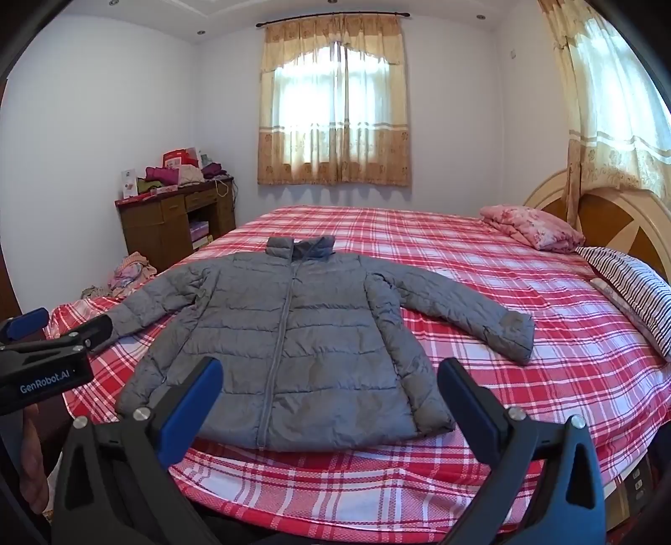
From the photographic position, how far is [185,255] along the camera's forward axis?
6.430ft

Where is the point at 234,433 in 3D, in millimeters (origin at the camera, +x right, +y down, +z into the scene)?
(-113, 179, 265)

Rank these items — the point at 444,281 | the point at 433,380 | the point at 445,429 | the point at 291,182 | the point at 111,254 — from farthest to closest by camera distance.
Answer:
1. the point at 291,182
2. the point at 111,254
3. the point at 444,281
4. the point at 433,380
5. the point at 445,429

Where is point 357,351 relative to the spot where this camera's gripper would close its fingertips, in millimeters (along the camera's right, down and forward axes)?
(46, 63, 260)

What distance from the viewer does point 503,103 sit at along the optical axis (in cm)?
158.8

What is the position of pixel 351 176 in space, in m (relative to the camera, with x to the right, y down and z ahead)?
(0.236, -1.057, 2.299)

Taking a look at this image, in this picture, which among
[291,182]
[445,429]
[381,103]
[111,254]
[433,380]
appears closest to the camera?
[445,429]

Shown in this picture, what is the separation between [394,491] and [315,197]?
2.589 metres

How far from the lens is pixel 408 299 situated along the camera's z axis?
538mm

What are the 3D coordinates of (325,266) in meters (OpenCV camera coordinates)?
(-0.003, -0.058, 0.705)

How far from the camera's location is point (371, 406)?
0.962ft

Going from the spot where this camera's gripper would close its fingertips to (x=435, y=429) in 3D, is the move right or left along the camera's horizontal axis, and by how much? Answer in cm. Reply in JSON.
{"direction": "right", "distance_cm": 12.9}

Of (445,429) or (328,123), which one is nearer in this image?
(445,429)

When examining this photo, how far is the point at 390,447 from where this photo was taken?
26.1 centimetres

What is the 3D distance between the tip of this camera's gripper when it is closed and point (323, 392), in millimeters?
211

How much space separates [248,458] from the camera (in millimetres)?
257

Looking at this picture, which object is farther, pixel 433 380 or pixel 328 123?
pixel 328 123

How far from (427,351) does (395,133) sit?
229.3 centimetres

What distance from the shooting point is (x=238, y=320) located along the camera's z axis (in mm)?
467

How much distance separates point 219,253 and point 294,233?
33.2 cm

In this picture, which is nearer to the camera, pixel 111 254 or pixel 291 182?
pixel 111 254

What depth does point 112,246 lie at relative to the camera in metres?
1.640

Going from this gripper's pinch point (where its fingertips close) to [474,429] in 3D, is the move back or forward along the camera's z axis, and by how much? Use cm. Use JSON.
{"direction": "back", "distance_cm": 5.7}

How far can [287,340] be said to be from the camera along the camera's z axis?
42.2 cm

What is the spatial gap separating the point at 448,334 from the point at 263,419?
352 mm

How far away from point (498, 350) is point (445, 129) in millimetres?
2394

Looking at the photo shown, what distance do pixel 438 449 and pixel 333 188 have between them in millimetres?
2504
